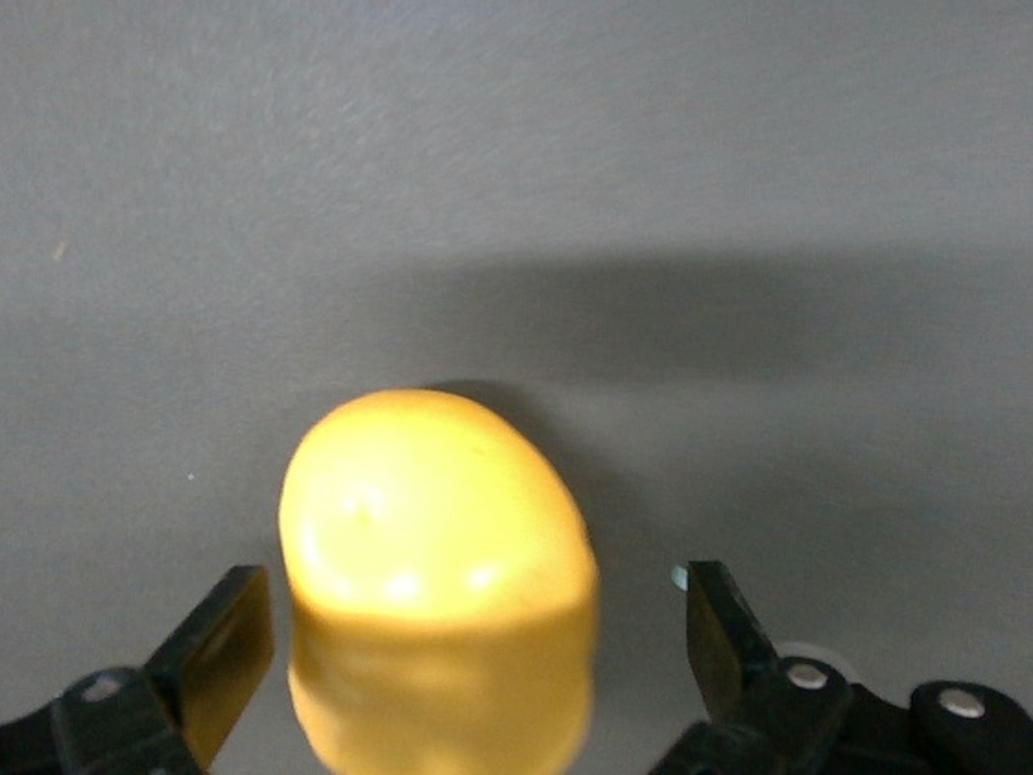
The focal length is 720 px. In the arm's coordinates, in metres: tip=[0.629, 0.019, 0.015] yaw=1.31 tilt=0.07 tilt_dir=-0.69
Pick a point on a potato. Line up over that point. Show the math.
Potato: pixel (438, 574)
Spot straight below the gripper: (481, 610)
Offset right in the picture: about -0.004 m
Offset up in the picture: about 0.026 m
Picture right, in the arm's axes = (cos(yaw), sin(yaw)) = (cos(1.31), sin(1.31)) = (0.258, 0.966)
Picture up, in the arm's axes = (-sin(yaw), cos(yaw)) = (-0.966, 0.258)
Move = offset right * picture right + offset up * picture up = -0.004 * (0.258, 0.966) + 0.026 * (-0.966, 0.258) = (-0.026, 0.003) m
Target = tip + move = (0.629, 0.019) + (-0.026, 0.003) = (0.603, 0.022) m
Distance to move = sqrt((-0.026)^2 + 0.003^2) = 0.026 m
Lined up to begin with (within 0.02 m)? 0.026 >= 0.02, so no
